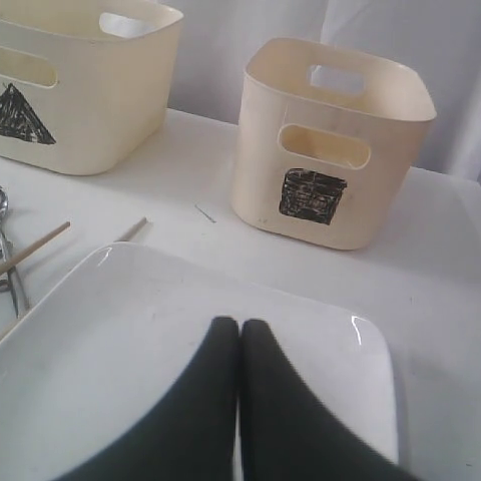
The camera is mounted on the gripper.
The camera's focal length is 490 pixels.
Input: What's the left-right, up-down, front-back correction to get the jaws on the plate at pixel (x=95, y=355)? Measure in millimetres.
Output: left: 92 / down: 124 / forward: 172
